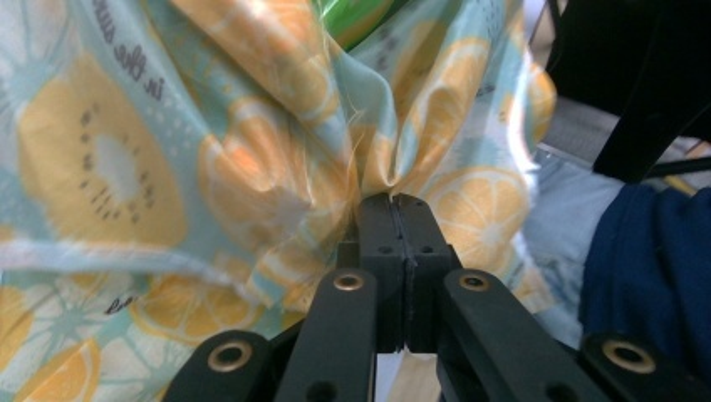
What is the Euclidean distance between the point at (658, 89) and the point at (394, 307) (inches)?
20
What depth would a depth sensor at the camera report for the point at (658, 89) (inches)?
17
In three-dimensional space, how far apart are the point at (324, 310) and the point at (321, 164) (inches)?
2
